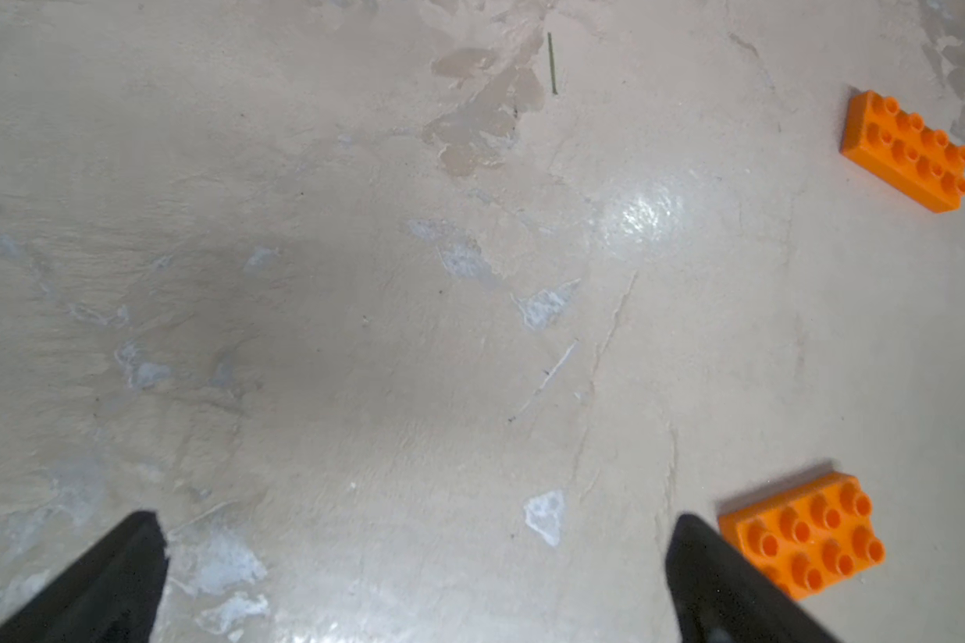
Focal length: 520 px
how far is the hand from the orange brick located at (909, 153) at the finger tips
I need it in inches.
around 11.7 in
